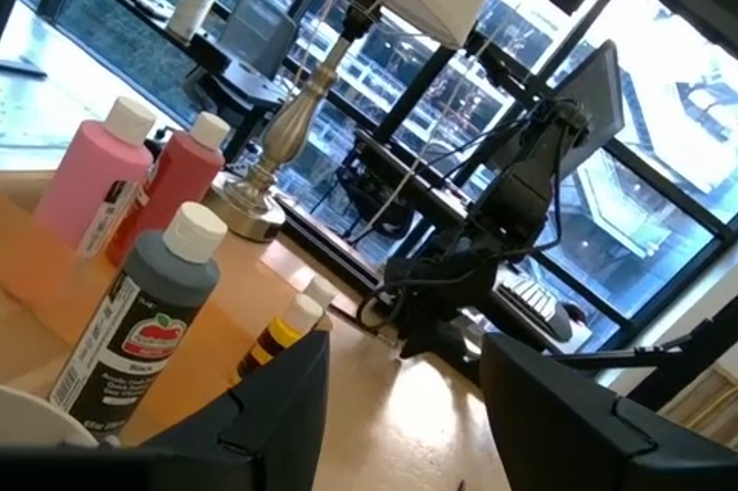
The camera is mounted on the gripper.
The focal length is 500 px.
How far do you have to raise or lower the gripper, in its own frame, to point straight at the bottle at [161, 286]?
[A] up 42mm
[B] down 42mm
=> B
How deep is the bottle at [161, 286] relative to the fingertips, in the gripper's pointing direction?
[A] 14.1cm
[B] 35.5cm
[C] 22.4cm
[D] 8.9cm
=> A
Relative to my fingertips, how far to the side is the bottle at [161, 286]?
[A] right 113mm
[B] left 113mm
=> B
